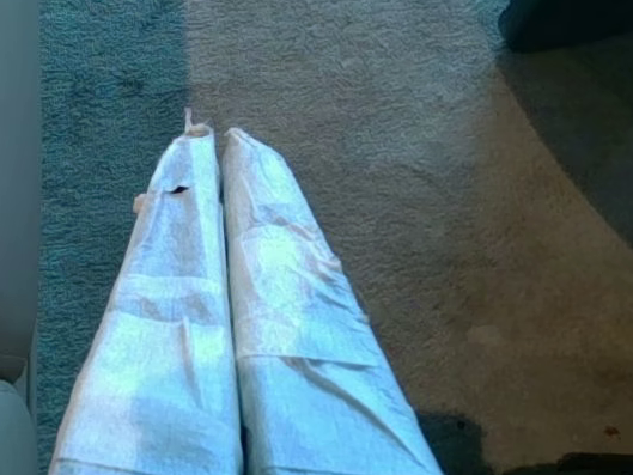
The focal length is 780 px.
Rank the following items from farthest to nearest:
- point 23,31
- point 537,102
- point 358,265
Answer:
1. point 537,102
2. point 358,265
3. point 23,31

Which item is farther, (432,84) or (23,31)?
(432,84)

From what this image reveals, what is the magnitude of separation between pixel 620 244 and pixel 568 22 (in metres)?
0.20

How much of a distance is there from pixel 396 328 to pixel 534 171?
19.2 centimetres

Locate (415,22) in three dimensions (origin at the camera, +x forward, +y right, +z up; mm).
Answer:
(758, 89, 204)

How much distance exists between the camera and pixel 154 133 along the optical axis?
68.6cm

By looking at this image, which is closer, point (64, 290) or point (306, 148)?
point (64, 290)

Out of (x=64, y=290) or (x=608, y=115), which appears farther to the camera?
(x=608, y=115)

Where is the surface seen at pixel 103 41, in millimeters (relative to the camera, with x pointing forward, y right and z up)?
(699, -199, 185)

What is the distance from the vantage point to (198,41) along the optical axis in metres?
0.72

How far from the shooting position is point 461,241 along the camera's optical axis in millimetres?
719

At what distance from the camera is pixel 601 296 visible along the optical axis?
0.73 metres

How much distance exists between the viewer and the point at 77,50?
0.69 metres

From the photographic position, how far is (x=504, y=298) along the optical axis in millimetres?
716

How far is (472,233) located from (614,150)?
155 mm

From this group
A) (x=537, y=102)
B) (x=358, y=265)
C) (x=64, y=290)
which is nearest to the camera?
(x=64, y=290)

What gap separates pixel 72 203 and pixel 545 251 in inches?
16.29

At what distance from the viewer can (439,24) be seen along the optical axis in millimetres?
761

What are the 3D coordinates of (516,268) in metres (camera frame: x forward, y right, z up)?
(0.723, 0.165, -0.026)

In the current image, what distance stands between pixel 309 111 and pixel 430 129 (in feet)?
0.36

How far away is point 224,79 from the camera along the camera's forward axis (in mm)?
712

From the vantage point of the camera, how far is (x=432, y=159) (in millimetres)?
731

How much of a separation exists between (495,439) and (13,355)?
450 mm
